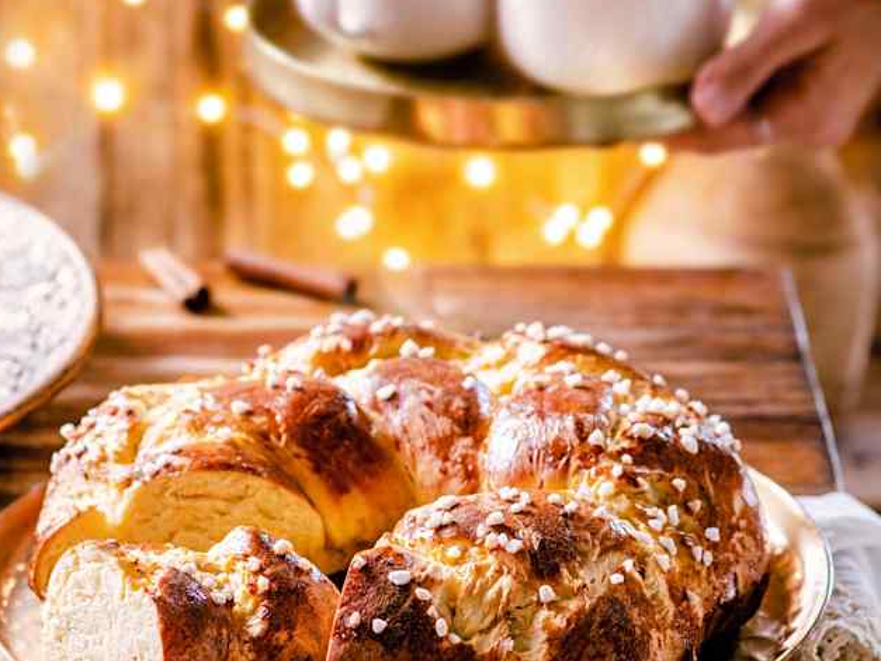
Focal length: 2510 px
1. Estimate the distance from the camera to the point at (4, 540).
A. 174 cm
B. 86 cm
B
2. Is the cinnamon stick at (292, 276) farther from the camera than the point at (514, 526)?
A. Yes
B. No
A
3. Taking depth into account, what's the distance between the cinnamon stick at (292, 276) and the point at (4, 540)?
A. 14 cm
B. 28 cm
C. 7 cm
B
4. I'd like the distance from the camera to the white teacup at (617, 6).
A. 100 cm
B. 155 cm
A
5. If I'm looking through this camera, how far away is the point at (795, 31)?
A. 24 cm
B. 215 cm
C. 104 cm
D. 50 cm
C
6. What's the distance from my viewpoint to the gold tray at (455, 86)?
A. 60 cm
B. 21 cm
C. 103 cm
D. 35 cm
C
